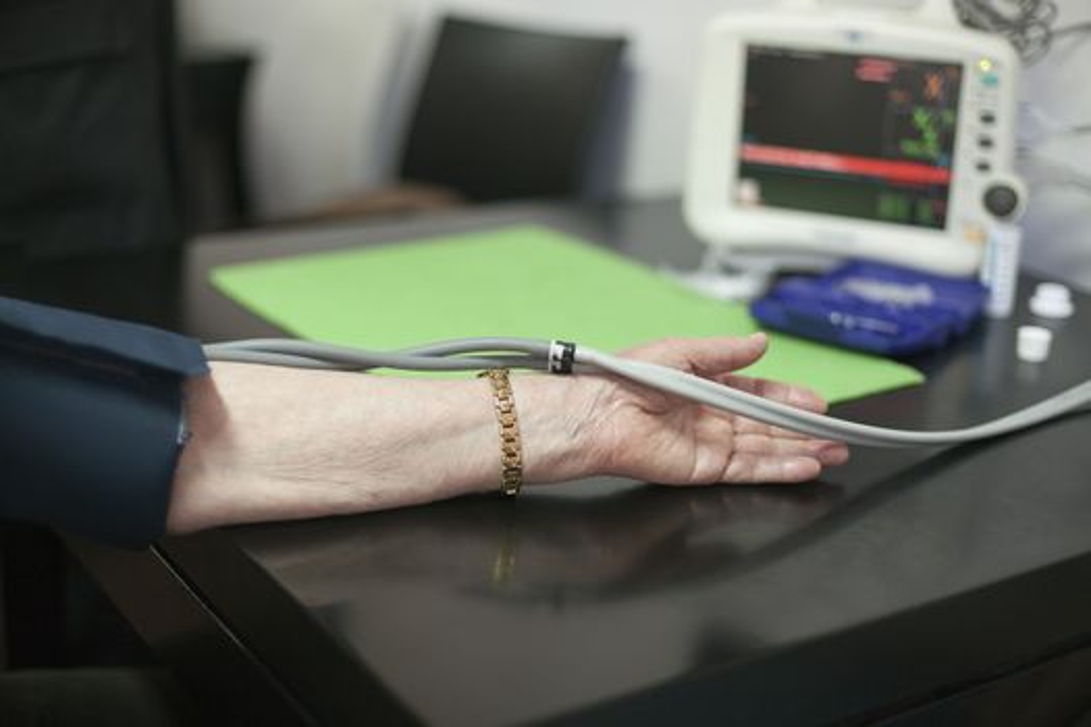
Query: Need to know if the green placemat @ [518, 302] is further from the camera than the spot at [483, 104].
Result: No
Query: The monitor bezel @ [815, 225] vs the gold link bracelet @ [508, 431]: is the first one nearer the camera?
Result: No
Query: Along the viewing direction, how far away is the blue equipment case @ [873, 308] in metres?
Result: 1.55 m or so.
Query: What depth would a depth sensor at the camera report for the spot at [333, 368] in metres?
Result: The camera is 1.33 m from the spot at [333, 368].
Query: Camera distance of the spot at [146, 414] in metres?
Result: About 1.22 m from the camera.
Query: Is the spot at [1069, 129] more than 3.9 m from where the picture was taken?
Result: No
